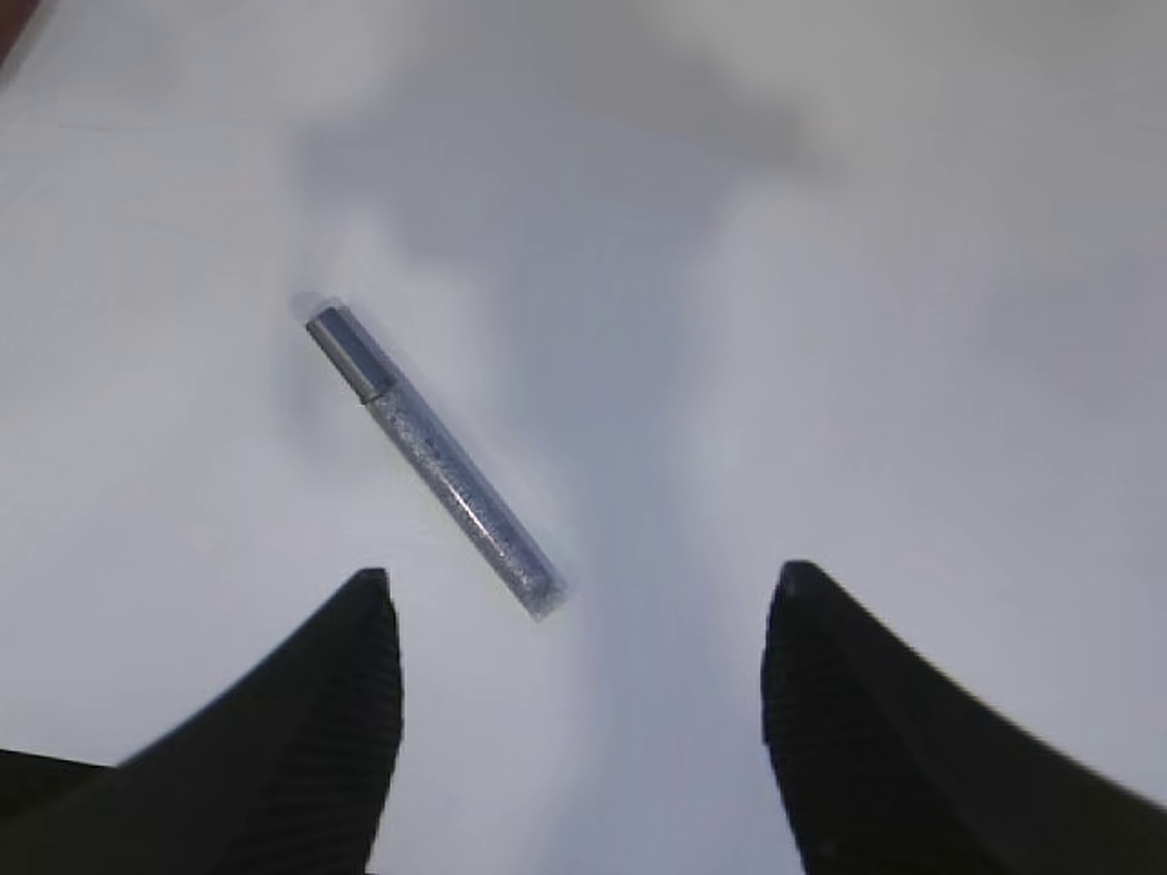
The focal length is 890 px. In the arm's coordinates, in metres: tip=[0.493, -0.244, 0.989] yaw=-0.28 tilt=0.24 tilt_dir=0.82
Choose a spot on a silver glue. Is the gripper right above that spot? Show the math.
Silver glue: at (440, 465)
Going straight down, the gripper lands at: (505, 359)
Gap right in the image ~ -0.024 m
Gap up in the image ~ -0.033 m
Image right, in the arm's axes = (cos(yaw), sin(yaw)) = (cos(-0.28), sin(-0.28)) = (0.961, -0.276)
Image up, in the arm's axes = (-sin(yaw), cos(yaw)) = (0.276, 0.961)
Move = gap right * image right + gap up * image up = -0.024 * (0.961, -0.276) + (-0.033) * (0.276, 0.961) = (-0.032, -0.025) m
Goal = tip + move = (0.493, -0.244) + (-0.032, -0.025) = (0.461, -0.269) m
Length of the move = sqrt((-0.032)**2 + (-0.025)**2) = 0.041 m
Lined up (within 0.02 m)? 0.041 >= 0.02, so no
